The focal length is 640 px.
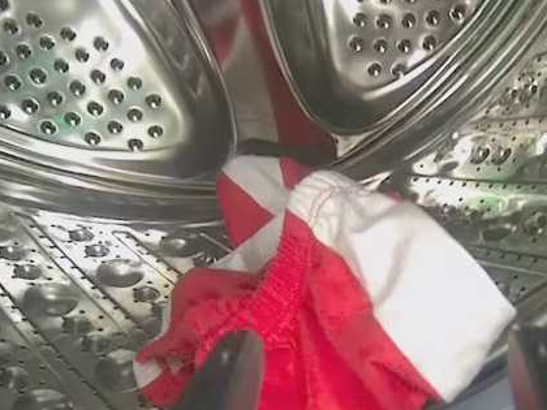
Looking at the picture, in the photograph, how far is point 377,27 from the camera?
1.250 ft

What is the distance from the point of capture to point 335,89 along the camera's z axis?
399 mm

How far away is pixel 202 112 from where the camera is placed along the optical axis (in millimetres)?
407

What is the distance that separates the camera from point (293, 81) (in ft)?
1.327

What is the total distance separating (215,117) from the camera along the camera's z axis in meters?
0.409

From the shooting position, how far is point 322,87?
0.401m

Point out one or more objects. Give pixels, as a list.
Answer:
- red-and-white garment [344, 309]

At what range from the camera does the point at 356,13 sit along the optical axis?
1.263ft
